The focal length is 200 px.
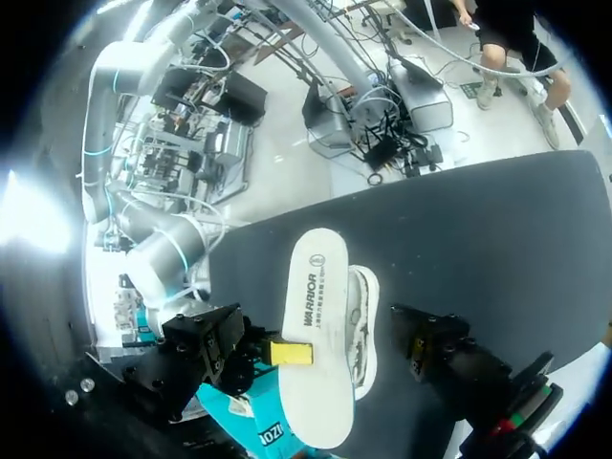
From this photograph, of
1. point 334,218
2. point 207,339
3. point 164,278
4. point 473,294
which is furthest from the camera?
point 334,218

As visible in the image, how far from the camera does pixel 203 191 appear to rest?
2281 mm

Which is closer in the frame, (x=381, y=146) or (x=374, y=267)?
(x=374, y=267)

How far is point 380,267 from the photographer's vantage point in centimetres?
31.9

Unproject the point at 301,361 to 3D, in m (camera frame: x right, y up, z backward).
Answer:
(-0.010, -0.119, -0.163)

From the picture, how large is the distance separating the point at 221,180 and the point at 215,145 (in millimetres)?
456

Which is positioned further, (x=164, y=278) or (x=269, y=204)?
(x=269, y=204)

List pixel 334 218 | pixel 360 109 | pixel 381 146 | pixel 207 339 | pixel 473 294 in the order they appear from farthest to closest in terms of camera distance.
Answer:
1. pixel 381 146
2. pixel 360 109
3. pixel 334 218
4. pixel 473 294
5. pixel 207 339

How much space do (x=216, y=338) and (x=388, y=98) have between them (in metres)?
1.069

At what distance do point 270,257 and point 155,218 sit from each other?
0.922ft

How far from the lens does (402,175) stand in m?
0.901

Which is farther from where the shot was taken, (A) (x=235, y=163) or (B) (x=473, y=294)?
(A) (x=235, y=163)

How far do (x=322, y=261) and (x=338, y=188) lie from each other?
998 mm

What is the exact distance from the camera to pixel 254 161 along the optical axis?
5.657 ft

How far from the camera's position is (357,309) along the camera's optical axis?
0.272m

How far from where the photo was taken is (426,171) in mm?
799

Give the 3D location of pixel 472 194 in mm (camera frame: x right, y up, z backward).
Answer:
(248, 63, -235)

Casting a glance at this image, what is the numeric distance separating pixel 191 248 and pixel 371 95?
0.955 meters

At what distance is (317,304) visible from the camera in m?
0.179

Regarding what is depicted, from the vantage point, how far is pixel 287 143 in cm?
148.9

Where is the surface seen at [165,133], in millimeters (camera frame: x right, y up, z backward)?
(-1409, 978, -1368)

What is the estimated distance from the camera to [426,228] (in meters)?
0.279

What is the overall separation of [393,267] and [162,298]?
1.261 feet
